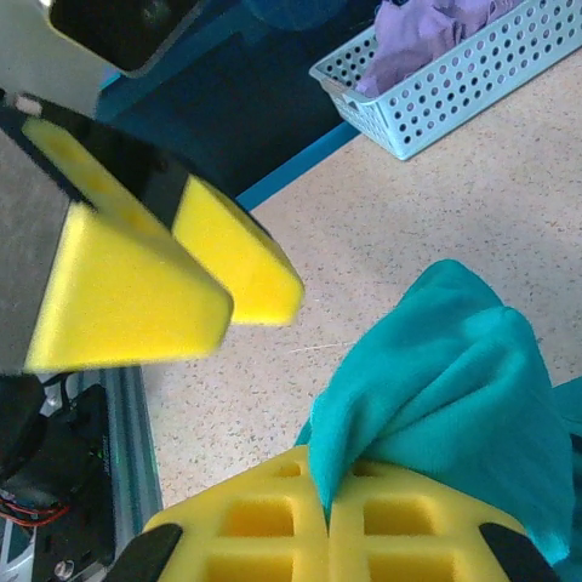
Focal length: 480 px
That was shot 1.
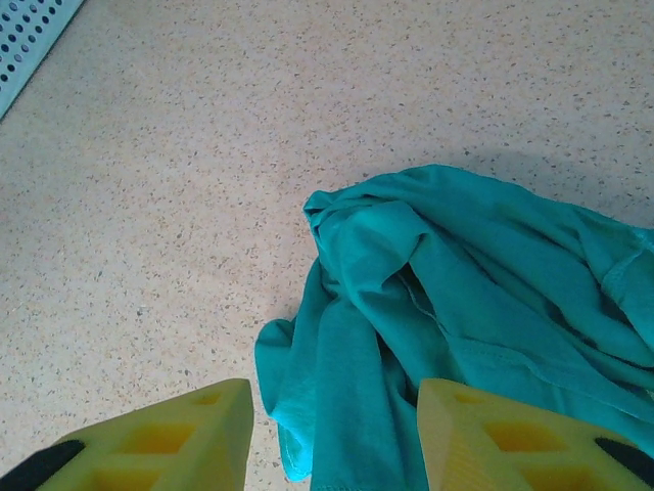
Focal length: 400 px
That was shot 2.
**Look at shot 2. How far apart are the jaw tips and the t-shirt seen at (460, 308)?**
109mm

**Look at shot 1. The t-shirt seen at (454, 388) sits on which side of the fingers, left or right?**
right

